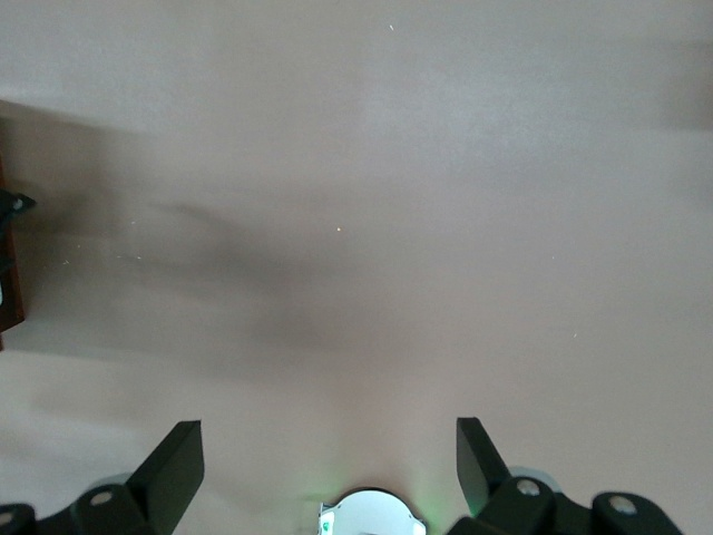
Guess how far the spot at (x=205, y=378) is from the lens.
717 mm

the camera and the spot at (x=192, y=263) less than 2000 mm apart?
Yes

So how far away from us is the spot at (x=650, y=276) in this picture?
613 mm

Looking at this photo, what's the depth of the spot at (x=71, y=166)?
633 mm

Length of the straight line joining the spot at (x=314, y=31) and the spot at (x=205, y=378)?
553 mm

